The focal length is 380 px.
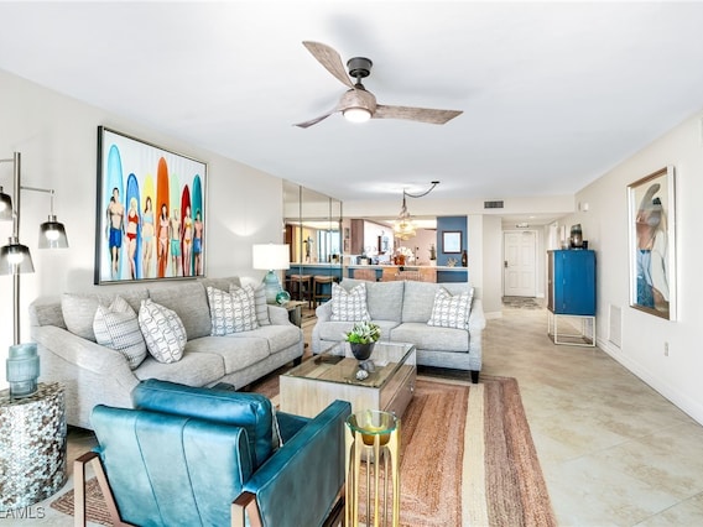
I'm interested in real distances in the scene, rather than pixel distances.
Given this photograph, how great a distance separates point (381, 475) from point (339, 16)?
95.8 inches

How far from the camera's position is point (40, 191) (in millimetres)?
2508

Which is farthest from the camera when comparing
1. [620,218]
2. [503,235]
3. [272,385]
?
[503,235]

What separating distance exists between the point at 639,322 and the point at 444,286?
2.03m

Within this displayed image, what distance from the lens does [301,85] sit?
2.54m

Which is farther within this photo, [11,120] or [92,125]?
[92,125]

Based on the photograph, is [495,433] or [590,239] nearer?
[495,433]

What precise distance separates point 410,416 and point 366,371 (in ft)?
1.72

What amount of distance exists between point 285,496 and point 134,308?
91.8 inches

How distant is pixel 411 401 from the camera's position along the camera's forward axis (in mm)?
3206

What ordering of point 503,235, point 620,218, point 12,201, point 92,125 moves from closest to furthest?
point 12,201, point 92,125, point 620,218, point 503,235

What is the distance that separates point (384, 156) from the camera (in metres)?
4.34

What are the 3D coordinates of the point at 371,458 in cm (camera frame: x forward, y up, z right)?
(235, -122, 13)

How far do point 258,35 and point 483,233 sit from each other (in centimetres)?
645

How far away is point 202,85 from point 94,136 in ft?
3.62

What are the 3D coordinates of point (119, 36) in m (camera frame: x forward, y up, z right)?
(1.99, 1.20, -1.22)

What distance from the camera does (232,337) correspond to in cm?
351

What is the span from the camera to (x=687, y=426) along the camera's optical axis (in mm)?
2779

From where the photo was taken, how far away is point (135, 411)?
1.26m

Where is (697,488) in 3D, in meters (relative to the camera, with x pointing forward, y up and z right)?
(2.03, -1.23, 1.89)

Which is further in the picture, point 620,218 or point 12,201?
point 620,218

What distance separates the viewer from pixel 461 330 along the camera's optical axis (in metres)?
3.85

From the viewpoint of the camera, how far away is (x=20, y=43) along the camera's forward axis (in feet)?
6.89
